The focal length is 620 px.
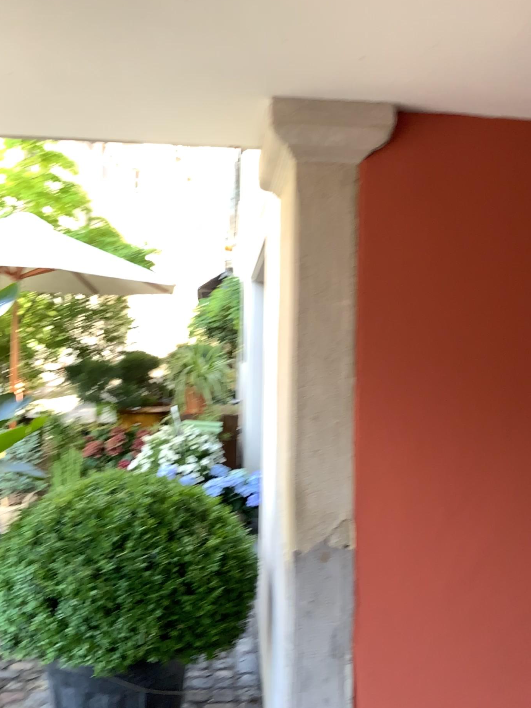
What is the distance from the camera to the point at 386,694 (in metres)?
1.78

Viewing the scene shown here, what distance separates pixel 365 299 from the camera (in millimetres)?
1785

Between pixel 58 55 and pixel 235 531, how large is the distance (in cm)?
157

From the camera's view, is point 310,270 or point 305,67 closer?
point 305,67

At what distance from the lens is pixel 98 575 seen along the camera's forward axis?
190 cm

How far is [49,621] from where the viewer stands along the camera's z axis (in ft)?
6.24

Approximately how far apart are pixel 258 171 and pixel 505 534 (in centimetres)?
139

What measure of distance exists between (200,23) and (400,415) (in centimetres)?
112

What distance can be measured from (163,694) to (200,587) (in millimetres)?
493

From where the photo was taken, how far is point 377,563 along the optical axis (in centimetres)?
178

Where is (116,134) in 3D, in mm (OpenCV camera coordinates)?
(-457, -675, 1913)

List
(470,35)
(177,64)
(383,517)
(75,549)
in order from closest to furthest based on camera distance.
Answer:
(470,35) → (177,64) → (383,517) → (75,549)

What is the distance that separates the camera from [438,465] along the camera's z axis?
5.89 ft

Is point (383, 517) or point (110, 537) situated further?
point (110, 537)

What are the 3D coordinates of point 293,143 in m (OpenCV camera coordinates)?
(0.08, -0.59, 1.73)

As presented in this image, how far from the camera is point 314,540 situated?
1768 millimetres

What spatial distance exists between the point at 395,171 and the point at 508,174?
1.09ft

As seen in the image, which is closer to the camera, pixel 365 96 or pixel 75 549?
pixel 365 96

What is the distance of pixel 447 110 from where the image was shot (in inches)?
69.4

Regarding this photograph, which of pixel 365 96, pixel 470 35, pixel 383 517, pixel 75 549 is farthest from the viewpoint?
pixel 75 549

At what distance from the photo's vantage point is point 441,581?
1793 mm

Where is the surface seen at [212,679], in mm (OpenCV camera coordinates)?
(-225, 1381, 2625)

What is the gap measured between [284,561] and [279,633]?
221 millimetres
